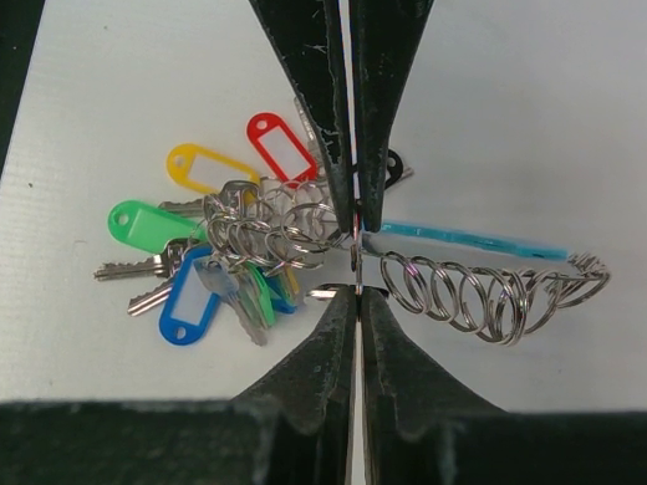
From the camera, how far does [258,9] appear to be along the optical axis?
4.50 inches

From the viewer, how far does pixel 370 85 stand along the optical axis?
5.03 inches

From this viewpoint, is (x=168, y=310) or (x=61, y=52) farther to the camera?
(x=61, y=52)

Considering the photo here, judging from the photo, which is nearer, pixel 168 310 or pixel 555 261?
pixel 168 310

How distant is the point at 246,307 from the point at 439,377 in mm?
182

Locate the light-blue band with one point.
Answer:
(465, 239)

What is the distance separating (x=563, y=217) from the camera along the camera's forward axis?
0.327 m

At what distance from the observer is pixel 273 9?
0.114 m

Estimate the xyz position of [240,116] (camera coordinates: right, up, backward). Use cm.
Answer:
(-4.5, 6.9, -29.8)

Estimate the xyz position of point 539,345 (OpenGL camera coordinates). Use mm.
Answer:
(126, -60, -303)

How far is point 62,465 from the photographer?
0.108ft

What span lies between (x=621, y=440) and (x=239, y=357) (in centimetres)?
24.8

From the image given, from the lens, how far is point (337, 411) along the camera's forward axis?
0.073m

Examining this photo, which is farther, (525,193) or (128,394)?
(525,193)

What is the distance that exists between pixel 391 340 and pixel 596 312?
0.264 metres

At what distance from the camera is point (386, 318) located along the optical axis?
0.117m

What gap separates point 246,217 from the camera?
0.679ft

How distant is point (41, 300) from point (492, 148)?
0.856 ft
